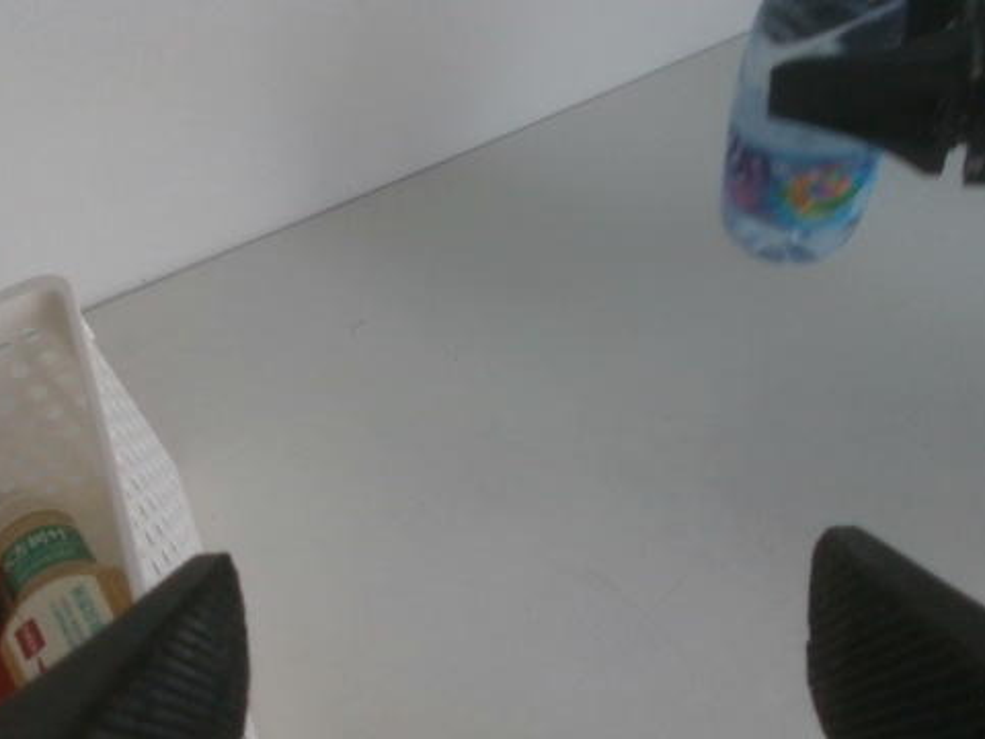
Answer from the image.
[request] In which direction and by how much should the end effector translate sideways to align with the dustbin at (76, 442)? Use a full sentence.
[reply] The lateral move that lines the hand up with the dustbin at (76, 442) is 23.3 cm to the left.
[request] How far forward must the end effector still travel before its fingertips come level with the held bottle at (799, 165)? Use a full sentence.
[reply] In the pointing direction, the distance still to close between the jaws and the held bottle at (799, 165) is 27.2 cm.
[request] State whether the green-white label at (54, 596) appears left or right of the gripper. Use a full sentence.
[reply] Relative to the gripper, the green-white label at (54, 596) is on the left.
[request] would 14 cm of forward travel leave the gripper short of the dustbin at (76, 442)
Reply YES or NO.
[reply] YES.
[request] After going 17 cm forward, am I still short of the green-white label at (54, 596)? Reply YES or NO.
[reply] YES.
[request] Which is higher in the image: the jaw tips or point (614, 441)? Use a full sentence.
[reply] Point (614, 441) is higher in the image.
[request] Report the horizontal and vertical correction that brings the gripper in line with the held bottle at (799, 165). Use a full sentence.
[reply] In the plane perpendicular to the gripper's axis, the tool must move to align with the held bottle at (799, 165) by 11.2 cm to the right and 1.6 cm up.
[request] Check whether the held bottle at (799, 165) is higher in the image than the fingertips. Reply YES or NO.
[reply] YES.
